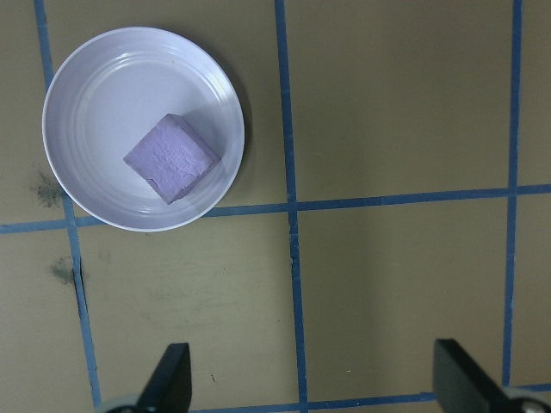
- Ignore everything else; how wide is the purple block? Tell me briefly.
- 6.1 centimeters wide.
